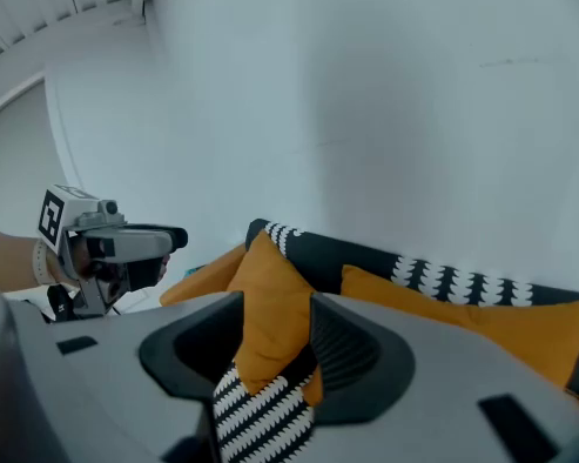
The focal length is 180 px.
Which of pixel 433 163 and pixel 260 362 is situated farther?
pixel 260 362

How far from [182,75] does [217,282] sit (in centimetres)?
136.4

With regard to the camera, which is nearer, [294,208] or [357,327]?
[357,327]

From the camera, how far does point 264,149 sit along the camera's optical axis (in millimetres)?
611

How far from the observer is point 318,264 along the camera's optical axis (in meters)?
0.602

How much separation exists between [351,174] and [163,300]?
3.277 feet

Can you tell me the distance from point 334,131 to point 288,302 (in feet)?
1.589

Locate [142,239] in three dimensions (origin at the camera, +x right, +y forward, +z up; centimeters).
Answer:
(-14.1, 14.1, -1.1)

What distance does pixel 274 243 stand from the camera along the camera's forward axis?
30.88 inches

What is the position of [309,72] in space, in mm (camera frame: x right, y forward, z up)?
(53, 316, 365)

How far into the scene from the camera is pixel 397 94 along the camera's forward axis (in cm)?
23.3

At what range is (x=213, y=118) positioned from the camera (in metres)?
0.784

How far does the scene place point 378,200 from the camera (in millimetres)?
392

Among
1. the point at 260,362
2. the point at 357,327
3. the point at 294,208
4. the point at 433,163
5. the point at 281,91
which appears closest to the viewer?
the point at 357,327

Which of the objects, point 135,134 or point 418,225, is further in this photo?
point 135,134

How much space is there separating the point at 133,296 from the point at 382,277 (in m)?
1.798

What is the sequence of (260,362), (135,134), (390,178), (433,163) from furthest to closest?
1. (135,134)
2. (260,362)
3. (390,178)
4. (433,163)

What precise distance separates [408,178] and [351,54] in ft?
0.877

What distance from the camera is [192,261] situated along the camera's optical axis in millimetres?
1421

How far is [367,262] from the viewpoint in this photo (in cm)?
46.0

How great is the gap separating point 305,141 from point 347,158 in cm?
13.4

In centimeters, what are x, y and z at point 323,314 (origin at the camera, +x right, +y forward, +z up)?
(1.9, 9.4, -4.5)

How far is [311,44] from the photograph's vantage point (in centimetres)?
26.4
